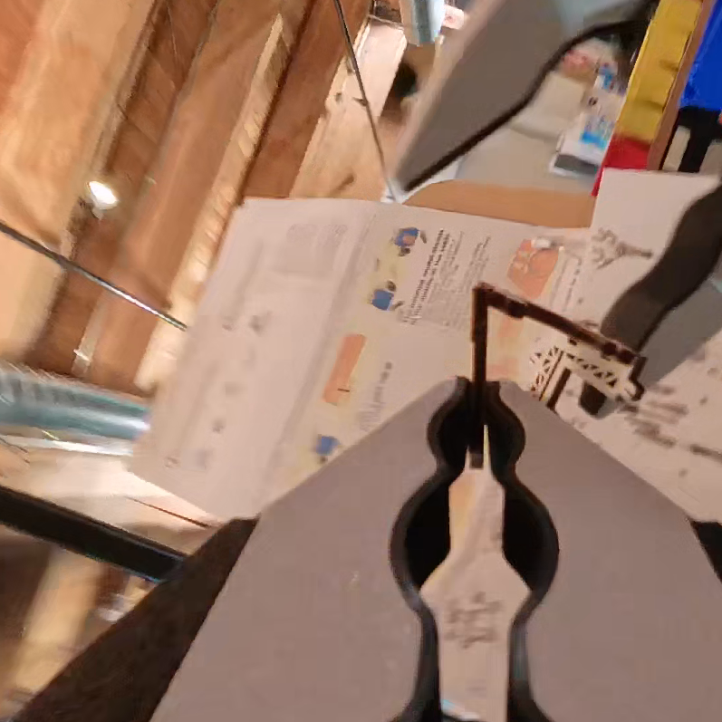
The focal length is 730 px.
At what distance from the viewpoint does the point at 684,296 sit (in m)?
0.149

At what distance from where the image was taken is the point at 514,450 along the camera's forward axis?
111mm

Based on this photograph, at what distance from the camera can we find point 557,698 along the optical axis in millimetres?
66

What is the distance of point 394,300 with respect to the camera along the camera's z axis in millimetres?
583

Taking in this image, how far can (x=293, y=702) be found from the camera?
0.070 meters
